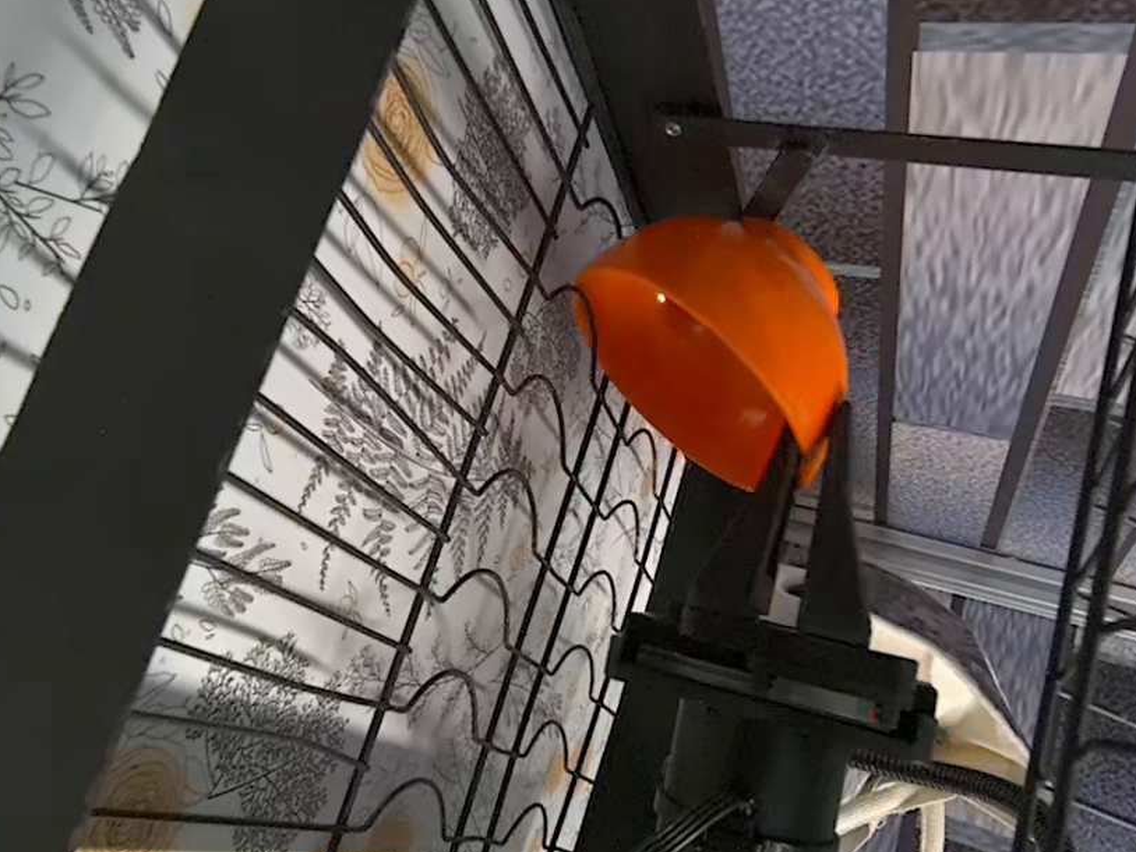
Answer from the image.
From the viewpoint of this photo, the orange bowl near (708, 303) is 0.291 meters away.
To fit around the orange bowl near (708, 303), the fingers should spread 0.087 meters.
